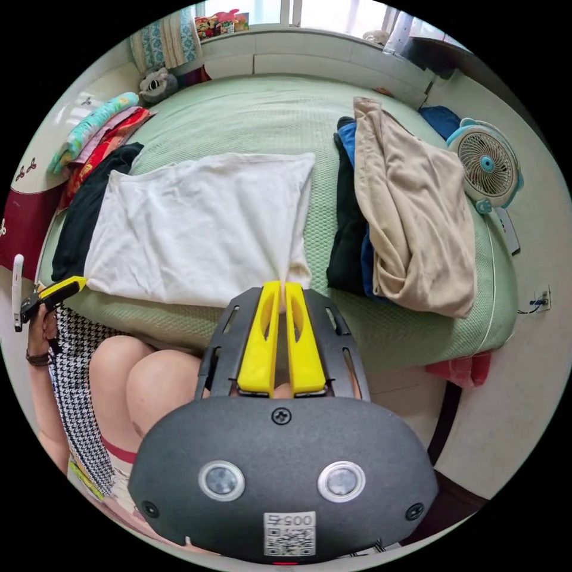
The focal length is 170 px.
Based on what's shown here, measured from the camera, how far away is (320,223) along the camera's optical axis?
0.871 feet

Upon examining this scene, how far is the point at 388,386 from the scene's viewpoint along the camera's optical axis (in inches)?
27.00

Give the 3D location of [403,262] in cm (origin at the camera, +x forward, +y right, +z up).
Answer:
(13.9, 11.3, 2.7)

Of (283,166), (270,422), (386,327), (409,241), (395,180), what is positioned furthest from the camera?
(283,166)

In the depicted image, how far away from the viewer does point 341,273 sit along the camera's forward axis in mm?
213

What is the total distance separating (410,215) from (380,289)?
0.10 m

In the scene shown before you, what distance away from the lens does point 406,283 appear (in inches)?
5.12

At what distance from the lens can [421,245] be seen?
0.464ft

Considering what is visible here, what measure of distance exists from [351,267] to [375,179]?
0.390ft

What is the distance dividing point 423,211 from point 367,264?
107 mm

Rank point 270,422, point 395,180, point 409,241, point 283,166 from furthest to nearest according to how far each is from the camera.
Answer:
point 283,166, point 395,180, point 409,241, point 270,422

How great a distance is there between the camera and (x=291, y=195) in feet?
0.82

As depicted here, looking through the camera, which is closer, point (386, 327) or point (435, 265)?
point (435, 265)

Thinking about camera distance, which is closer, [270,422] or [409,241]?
[270,422]

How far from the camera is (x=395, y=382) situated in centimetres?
69.0

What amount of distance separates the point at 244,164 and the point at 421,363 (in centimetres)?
56.3

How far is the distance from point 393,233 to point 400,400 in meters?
0.97

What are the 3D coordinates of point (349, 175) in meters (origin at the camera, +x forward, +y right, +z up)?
(0.229, 0.102, 0.191)

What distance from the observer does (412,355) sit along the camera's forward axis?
257 millimetres

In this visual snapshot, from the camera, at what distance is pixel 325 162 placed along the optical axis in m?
0.29

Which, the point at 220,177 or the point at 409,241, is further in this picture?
the point at 220,177

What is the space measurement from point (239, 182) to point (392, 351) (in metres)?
0.41

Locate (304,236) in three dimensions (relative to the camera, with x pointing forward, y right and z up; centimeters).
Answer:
(25.9, 2.6, 8.6)
